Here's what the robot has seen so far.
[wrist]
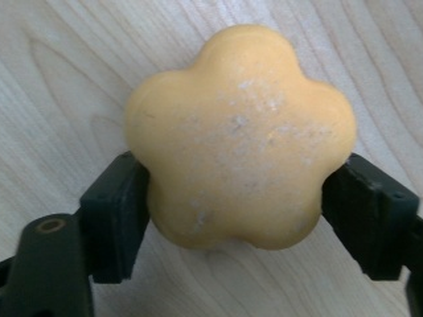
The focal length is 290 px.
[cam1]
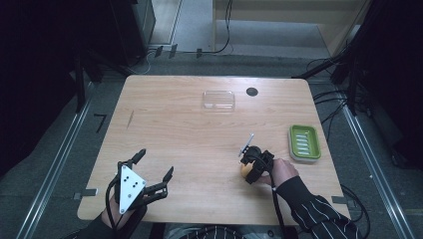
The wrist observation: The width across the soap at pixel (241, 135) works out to 2.3 inches.
